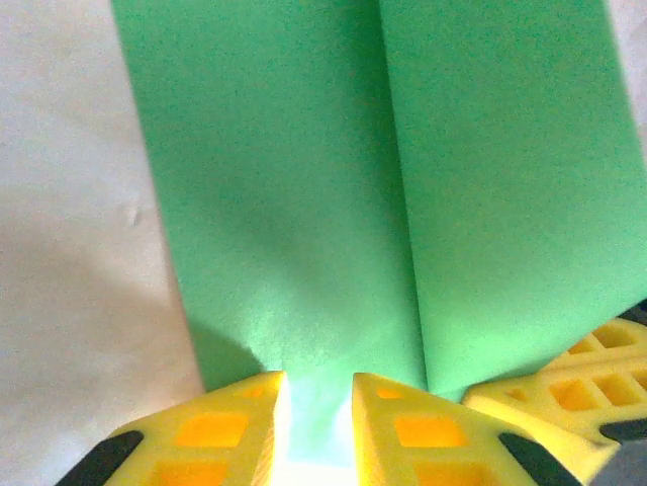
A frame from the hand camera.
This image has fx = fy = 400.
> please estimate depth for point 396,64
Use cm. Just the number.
8.1
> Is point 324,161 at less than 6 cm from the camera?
No.
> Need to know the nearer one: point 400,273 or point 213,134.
point 213,134
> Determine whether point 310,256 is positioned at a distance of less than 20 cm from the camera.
Yes.
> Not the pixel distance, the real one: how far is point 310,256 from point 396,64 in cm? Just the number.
4.3
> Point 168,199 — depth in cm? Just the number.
6.5
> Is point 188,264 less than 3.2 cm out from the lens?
No.
